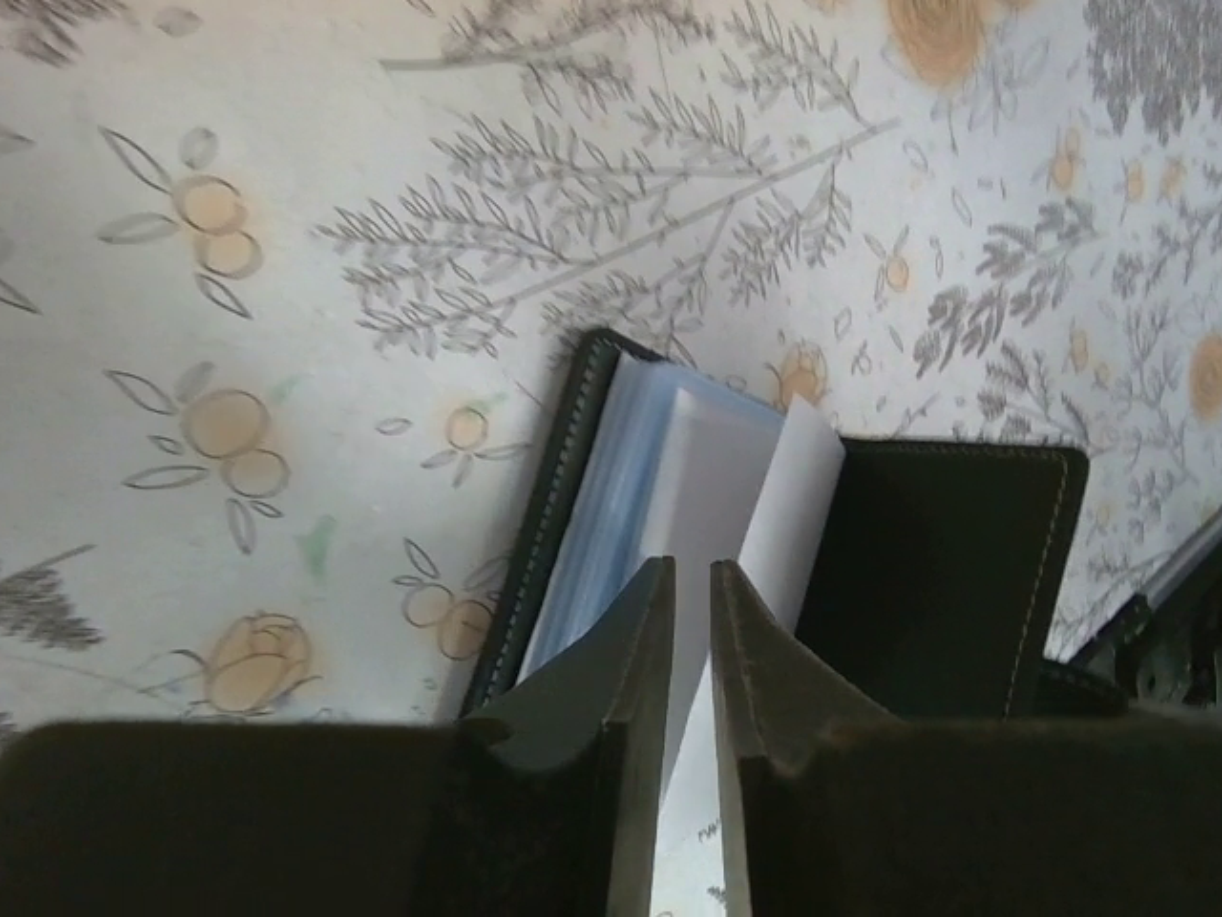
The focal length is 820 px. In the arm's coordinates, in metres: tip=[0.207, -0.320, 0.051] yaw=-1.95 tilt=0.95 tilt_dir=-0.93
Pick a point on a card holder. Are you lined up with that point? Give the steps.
Card holder: at (928, 606)
Where the gripper would land if it went straight down: (593, 538)
Gap right in the image ≈ 0.060 m
Gap up in the image ≈ -0.016 m
Image right, in the arm's axes = (cos(yaw), sin(yaw)) = (cos(-1.95), sin(-1.95)) = (-0.370, -0.929)
Image up, in the arm's axes = (-sin(yaw), cos(yaw)) = (0.929, -0.370)
Move = gap right × image right + gap up × image up = 0.060 × (-0.370, -0.929) + (-0.016) × (0.929, -0.370) = (-0.037, -0.050) m
Target = tip + move = (0.207, -0.320) + (-0.037, -0.050) = (0.170, -0.370) m
Distance to move = √((-0.037)² + (-0.050)²) = 0.062 m
Lined up (within 0.02 m)? 0.062 ≥ 0.02, so no
